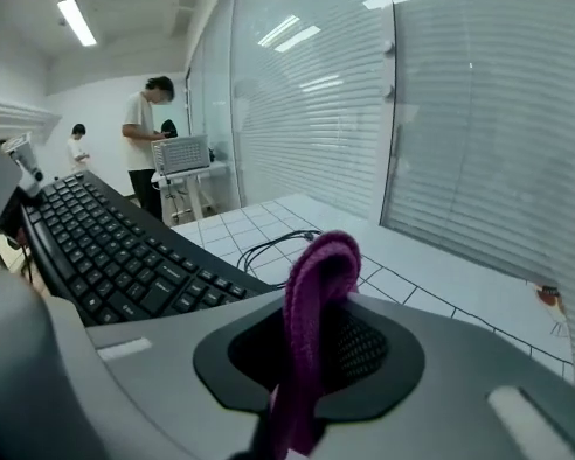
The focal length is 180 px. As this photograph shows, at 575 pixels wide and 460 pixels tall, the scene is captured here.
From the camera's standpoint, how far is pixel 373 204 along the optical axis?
1.443ft

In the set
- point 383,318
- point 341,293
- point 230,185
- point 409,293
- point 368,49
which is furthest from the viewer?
point 230,185

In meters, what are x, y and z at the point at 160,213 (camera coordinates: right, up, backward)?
(-1.384, 0.146, -1.743)

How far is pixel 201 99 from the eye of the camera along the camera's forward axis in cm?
176.7

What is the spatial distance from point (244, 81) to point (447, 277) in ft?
4.048

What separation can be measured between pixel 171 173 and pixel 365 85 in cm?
148.0

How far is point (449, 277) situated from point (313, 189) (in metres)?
0.512

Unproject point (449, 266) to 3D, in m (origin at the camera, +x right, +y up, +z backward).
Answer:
(0.310, -0.084, -0.263)

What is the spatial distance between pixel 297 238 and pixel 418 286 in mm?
262

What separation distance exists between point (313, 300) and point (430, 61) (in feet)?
1.562

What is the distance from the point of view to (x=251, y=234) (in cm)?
43.2

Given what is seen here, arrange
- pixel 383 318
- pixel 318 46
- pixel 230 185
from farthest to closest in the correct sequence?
pixel 230 185
pixel 318 46
pixel 383 318

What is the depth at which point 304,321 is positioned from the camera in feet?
0.264

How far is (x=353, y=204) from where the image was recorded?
1.680 ft

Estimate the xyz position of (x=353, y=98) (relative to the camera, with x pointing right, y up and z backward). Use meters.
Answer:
(0.172, 0.353, -0.374)

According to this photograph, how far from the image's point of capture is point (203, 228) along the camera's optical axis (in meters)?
0.463

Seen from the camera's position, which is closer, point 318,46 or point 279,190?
point 318,46

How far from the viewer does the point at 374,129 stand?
0.367 meters

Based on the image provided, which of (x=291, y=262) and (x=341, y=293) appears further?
(x=291, y=262)

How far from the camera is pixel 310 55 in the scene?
0.415 metres

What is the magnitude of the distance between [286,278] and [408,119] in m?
0.421

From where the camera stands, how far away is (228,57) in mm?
884

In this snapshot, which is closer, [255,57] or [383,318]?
[383,318]
